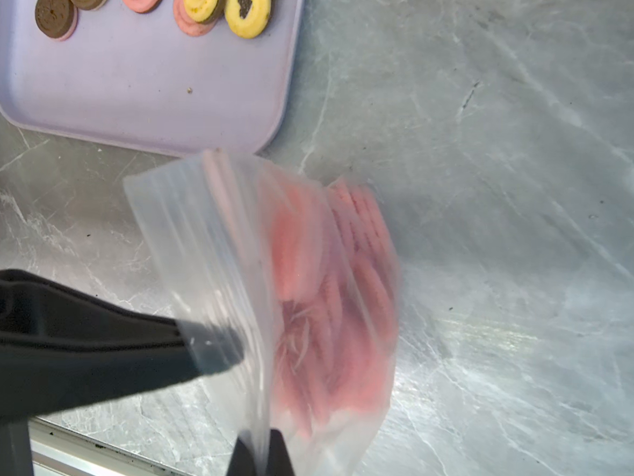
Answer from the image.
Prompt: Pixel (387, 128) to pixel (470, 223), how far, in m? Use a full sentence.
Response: The 3D distance between pixel (387, 128) and pixel (470, 223) comes to 0.064 m.

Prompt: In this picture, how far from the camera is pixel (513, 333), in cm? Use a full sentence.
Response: The camera is separated from pixel (513, 333) by 20.3 cm.

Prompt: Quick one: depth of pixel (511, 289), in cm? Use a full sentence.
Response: The camera sees pixel (511, 289) at a depth of 20.2 cm.

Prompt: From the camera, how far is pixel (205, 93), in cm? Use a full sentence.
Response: Pixel (205, 93) lies at roughly 21.8 cm from the camera.

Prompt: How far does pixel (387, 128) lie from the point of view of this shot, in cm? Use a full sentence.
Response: In this image, the depth of pixel (387, 128) is roughly 20.6 cm.

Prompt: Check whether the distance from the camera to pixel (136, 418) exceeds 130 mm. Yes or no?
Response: Yes.

